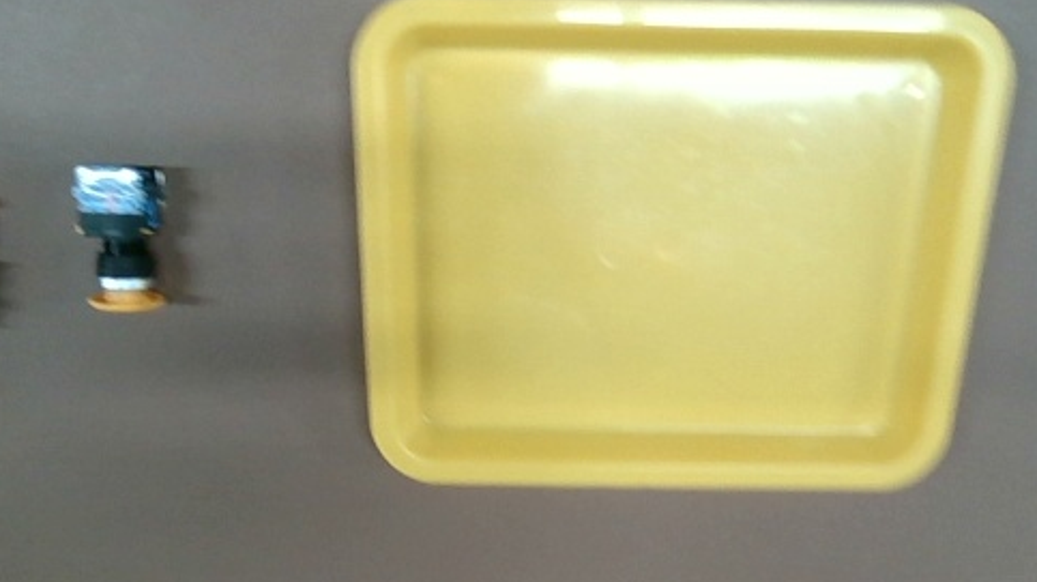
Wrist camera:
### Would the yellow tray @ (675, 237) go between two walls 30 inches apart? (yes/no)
yes

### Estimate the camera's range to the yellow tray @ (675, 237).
about 18.4 inches

